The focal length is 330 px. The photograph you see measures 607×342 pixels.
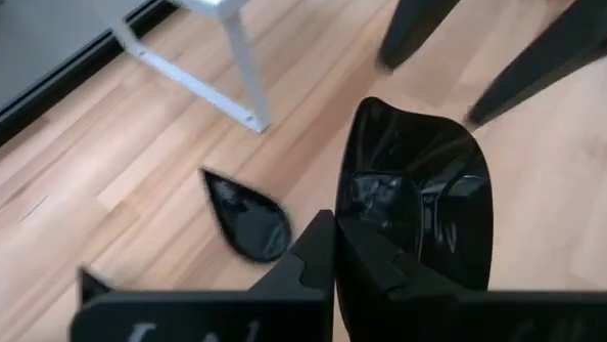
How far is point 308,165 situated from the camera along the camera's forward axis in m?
0.291

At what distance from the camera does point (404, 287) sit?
0.060m

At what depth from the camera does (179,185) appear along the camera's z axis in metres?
0.293

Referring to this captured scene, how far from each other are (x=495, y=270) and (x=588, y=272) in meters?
0.062

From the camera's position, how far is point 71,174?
0.308 metres

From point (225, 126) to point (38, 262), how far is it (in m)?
0.190

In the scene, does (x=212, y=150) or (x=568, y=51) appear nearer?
(x=568, y=51)

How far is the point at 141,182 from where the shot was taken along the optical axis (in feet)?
0.976

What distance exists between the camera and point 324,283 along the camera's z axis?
6.2 centimetres

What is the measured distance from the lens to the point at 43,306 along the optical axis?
251 millimetres

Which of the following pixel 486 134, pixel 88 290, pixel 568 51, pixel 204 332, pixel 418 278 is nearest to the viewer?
pixel 204 332

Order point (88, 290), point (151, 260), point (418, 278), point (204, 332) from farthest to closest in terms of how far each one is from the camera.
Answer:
point (151, 260) > point (88, 290) > point (418, 278) > point (204, 332)

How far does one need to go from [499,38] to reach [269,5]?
0.264 meters

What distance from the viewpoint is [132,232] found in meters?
0.274

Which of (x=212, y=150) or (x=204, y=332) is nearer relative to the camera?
(x=204, y=332)

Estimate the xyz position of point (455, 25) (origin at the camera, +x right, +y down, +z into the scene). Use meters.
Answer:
(0.167, -0.161, 0.361)

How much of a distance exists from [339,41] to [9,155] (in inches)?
14.03

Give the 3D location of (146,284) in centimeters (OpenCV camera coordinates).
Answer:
(-12.0, 8.6, 25.2)

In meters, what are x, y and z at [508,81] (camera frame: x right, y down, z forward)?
(0.057, -0.025, 0.091)

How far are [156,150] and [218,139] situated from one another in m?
0.059

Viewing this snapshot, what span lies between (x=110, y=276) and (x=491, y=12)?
0.456 metres

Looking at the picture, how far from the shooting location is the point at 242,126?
31.9 centimetres
